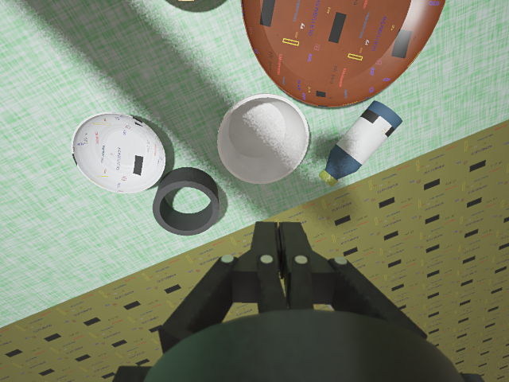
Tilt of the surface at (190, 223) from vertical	0 degrees
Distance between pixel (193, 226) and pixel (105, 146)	7 inches
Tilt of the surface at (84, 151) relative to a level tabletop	46 degrees
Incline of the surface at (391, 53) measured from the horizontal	33 degrees
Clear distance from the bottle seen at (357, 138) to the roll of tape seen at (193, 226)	6 inches
